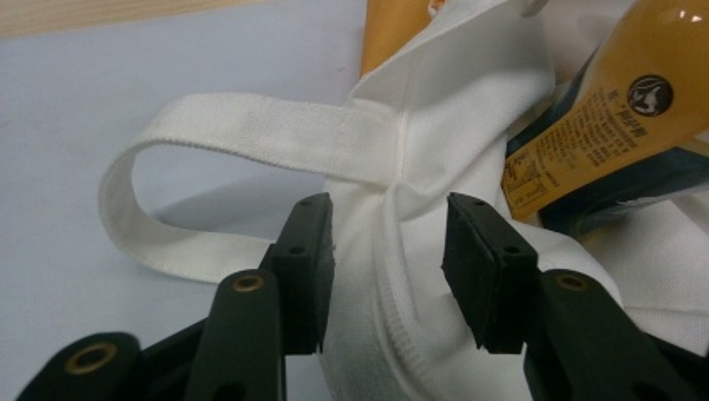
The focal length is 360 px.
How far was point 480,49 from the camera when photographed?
0.455 feet

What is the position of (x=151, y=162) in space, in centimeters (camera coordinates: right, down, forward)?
(-10.3, -1.9, 18.5)

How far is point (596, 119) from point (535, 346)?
0.077 m

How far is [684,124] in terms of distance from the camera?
3.43 inches

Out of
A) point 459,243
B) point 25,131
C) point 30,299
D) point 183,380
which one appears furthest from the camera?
point 25,131

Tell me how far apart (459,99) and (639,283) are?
104 mm

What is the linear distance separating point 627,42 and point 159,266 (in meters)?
0.181

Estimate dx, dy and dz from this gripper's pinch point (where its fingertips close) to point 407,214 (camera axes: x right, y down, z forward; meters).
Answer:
(0.008, -0.002, 0.011)

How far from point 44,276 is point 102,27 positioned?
14.7 centimetres

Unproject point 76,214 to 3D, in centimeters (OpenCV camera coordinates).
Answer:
(-13.2, 0.7, 17.2)

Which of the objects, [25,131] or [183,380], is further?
[25,131]

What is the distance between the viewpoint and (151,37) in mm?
214

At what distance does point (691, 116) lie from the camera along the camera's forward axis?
0.085 metres

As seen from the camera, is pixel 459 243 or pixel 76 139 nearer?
pixel 459 243

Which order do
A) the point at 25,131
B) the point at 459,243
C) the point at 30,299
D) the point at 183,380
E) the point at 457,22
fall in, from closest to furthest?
1. the point at 183,380
2. the point at 459,243
3. the point at 457,22
4. the point at 30,299
5. the point at 25,131

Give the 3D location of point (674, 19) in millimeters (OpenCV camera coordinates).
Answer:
(78, -44, 88)

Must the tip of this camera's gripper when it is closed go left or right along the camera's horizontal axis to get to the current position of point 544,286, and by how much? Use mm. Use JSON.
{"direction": "right", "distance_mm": 25}

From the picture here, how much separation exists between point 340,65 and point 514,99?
11.3cm

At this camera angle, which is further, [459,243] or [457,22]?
[457,22]

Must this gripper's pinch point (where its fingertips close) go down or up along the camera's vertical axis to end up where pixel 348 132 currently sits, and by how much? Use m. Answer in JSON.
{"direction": "up", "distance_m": 0.030}

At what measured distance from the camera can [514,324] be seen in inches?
2.89

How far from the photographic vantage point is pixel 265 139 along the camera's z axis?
0.119 meters

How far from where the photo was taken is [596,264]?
0.420ft

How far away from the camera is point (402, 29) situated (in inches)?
7.21

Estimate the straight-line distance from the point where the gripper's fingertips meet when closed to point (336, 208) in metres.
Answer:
0.021

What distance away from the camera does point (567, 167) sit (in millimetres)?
125

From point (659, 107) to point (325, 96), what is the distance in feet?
0.522
